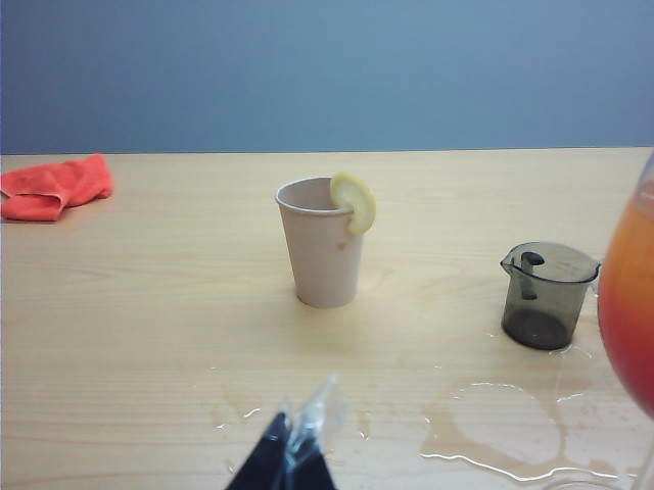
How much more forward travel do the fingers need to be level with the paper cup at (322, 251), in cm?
24.5 cm
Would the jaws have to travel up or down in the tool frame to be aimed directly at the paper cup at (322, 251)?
down
